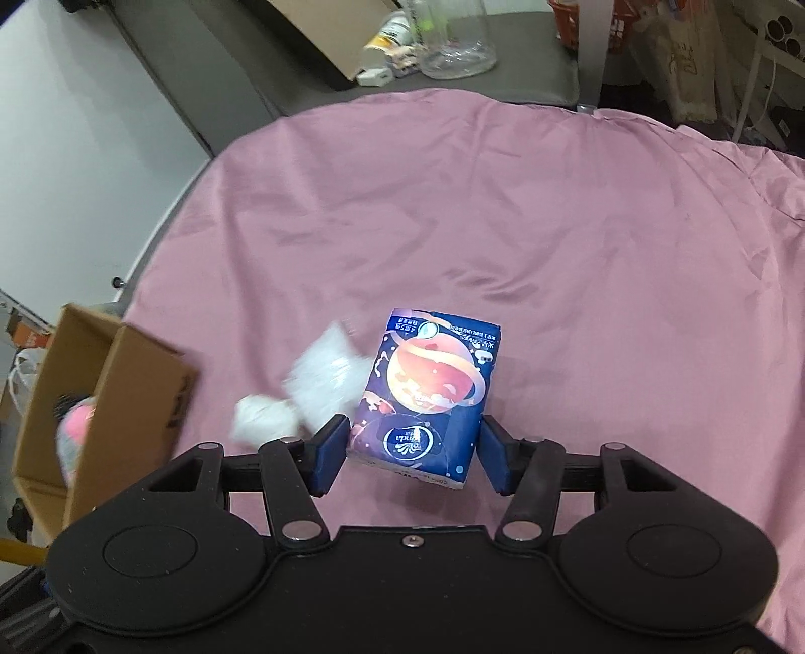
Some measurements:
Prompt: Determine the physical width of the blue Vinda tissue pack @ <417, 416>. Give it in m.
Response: 0.043 m

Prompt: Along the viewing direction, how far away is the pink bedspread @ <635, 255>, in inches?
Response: 8.5 in

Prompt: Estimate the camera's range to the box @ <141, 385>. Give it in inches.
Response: 8.9 in

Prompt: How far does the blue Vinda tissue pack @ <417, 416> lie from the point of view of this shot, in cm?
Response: 13.0 cm

